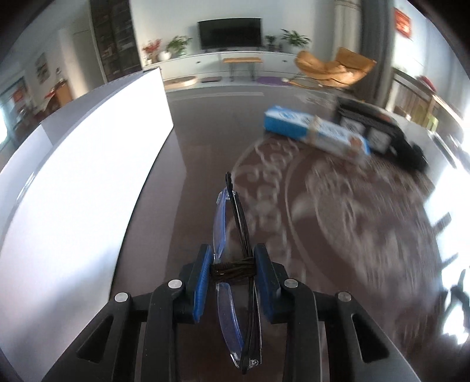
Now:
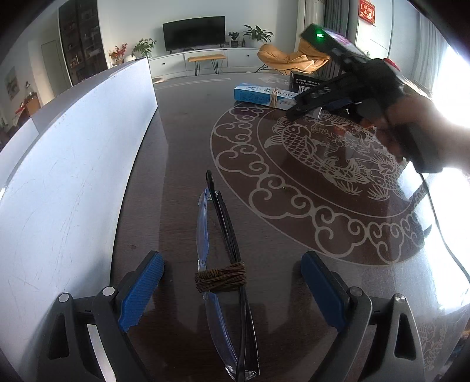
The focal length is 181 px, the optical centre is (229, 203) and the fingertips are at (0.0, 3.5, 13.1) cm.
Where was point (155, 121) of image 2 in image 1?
[171, 144]
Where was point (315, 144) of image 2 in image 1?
[355, 212]
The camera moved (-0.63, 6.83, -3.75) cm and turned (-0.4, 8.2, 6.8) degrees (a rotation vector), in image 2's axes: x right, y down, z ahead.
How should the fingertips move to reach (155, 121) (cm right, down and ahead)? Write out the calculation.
Match in image 1: (171, 144)
Lens distortion: too large to triangulate
Depth ≈ 24.7 cm
Right of the camera ≈ -11.6 cm
Down from the camera ≈ -12.8 cm
From the fingertips = (right, down, depth) - fingertips = (-11.6, -12.8, 24.7) - (0.0, 3.5, 13.1) = (-11.6, -16.3, 11.6) cm
Between the fingers? no
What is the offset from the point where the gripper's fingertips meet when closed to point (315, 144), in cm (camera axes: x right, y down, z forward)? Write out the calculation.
Match in image 1: (355, 212)
Lens distortion: too large to triangulate
Depth ≈ 20.3 cm
Right of the camera ≈ 10.8 cm
Down from the camera ≈ -7.5 cm
From the fingertips = (right, down, depth) - fingertips = (10.8, -7.5, 20.3) - (0.0, 3.5, 13.1) = (10.8, -11.0, 7.2) cm
Between the fingers? no
